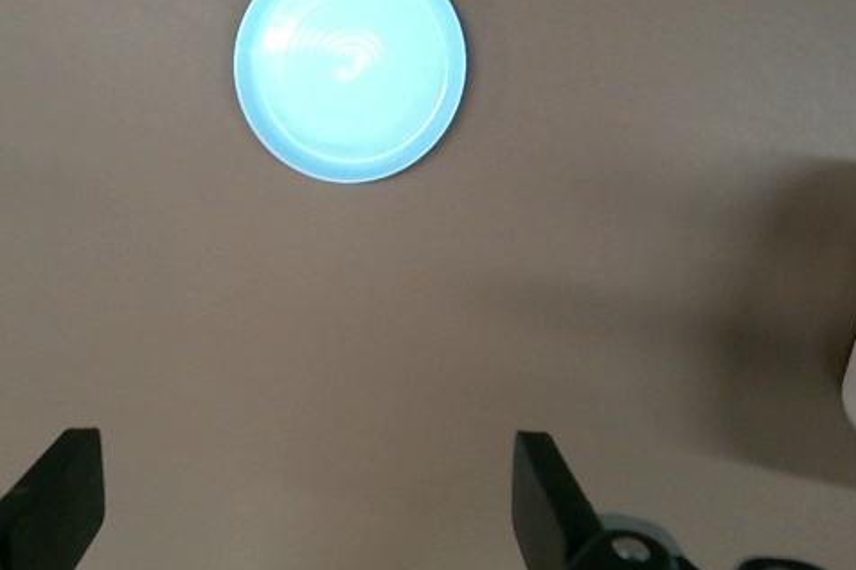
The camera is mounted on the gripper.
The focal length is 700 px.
### How far away is the blue plate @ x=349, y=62 from the hand's fingertips in inches? Roughly is fine.
Around 17 inches

